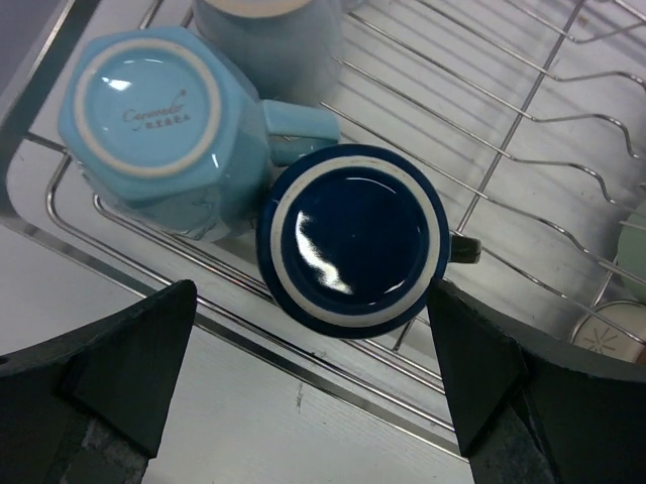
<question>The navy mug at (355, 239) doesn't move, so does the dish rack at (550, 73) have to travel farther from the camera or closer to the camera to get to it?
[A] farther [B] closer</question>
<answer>B</answer>
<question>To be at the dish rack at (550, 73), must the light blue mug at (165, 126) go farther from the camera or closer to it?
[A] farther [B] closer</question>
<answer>A</answer>
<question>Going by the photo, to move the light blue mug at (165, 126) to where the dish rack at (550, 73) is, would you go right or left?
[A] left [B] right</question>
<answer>B</answer>
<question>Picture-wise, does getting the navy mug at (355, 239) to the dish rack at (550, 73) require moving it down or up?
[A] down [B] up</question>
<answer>B</answer>
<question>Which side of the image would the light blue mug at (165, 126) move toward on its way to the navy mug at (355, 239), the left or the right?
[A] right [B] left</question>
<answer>A</answer>
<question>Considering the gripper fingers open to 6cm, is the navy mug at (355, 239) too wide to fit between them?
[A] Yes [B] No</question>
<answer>A</answer>
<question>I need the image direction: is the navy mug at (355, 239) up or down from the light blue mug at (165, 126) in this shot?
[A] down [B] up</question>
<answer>A</answer>
